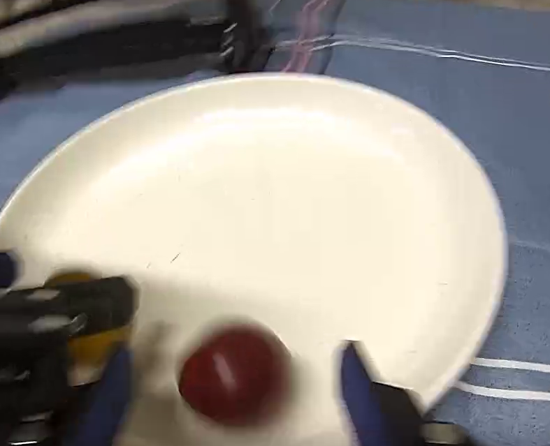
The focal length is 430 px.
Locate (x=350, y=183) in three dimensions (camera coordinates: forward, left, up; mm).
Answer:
(238, -42, 22)

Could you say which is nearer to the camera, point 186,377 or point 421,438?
point 421,438

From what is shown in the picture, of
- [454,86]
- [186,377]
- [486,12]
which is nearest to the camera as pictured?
[186,377]

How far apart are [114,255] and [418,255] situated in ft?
0.512

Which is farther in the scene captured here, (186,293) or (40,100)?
(40,100)

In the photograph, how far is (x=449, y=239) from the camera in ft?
0.622

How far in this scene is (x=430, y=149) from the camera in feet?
0.728

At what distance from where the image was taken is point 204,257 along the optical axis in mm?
213

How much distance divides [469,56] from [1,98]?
0.523 metres

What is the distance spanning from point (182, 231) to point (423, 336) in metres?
0.134

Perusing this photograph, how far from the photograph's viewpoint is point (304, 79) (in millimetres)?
277

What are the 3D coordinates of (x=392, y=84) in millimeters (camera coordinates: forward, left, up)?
(329, -97, 113)

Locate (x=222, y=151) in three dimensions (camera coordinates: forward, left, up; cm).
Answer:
(27.1, 3.3, 4.6)

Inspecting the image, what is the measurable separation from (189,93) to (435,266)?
199 millimetres

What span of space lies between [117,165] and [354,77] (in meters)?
0.205

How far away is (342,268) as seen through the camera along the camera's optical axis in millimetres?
199

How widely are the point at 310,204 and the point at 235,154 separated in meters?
0.066

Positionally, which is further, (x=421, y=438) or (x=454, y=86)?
(x=454, y=86)

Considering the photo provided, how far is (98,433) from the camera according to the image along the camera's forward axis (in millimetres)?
79

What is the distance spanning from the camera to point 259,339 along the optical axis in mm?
139

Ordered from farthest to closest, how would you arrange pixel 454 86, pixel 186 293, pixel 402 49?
pixel 402 49 > pixel 454 86 > pixel 186 293

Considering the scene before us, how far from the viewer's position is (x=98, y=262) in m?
0.218

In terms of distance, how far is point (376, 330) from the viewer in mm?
173
